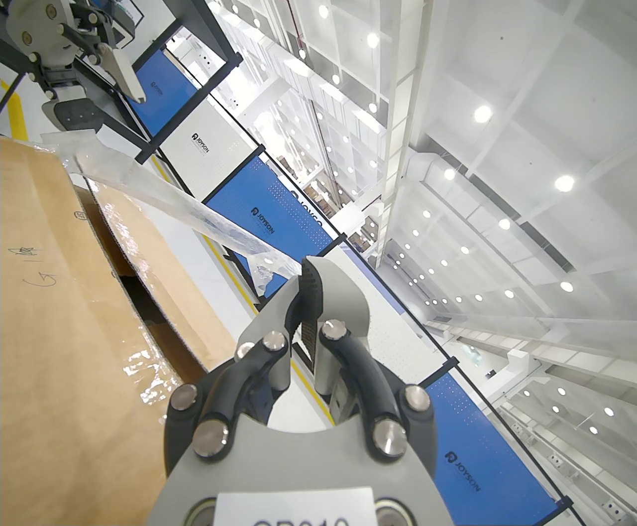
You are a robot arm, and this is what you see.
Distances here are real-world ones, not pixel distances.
| line length pixel x=436, y=296 to pixel x=414, y=413 | 8.30 m. |
| far object pixel x=168, y=75 vs pixel x=414, y=413 | Pixel x=168, y=75. |
| farther object (pixel x=446, y=308 | pixel x=228, y=140) | Pixel x=446, y=308. |
| closest to lens, pixel x=112, y=492 or pixel x=436, y=296 | Pixel x=112, y=492. |
| pixel x=242, y=286 z-depth | 2.41 m. |
| est. distance pixel x=446, y=308 to pixel x=228, y=140 | 7.44 m. |
